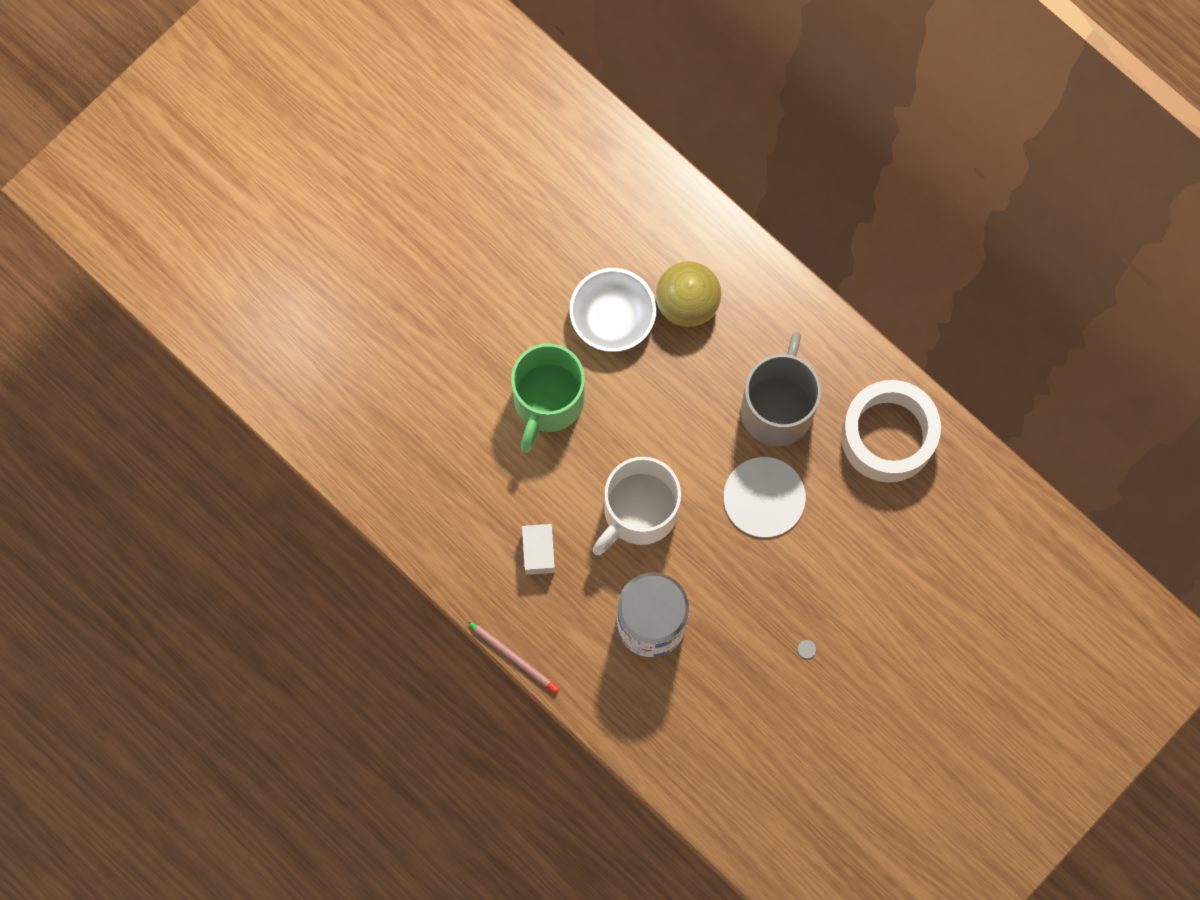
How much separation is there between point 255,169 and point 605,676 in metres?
0.691

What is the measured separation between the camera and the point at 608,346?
9.290 ft

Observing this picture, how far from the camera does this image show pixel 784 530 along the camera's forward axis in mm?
2797

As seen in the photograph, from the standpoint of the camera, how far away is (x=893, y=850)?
272.6cm

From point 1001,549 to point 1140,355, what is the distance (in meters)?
0.329

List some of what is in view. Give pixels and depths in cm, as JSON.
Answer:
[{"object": "mug", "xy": [547, 390], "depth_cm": 283.0}, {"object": "can", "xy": [652, 614], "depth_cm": 266.9}]

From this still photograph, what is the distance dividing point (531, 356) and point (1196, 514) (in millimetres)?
960

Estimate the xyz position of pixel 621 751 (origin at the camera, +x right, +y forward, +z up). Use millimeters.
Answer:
(23, 2748, -321)

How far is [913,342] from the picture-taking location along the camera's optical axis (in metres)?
3.576

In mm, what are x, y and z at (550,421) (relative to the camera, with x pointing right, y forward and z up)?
(-53, 2777, 31)

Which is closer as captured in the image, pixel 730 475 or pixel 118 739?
pixel 730 475

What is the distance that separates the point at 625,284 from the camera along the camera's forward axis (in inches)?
112.15

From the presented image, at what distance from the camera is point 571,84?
291.3 centimetres

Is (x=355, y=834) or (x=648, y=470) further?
(x=355, y=834)

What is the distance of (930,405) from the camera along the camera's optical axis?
2.783m

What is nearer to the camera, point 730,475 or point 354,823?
point 730,475

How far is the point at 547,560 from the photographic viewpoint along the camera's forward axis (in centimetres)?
276.0

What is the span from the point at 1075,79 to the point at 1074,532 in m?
0.534
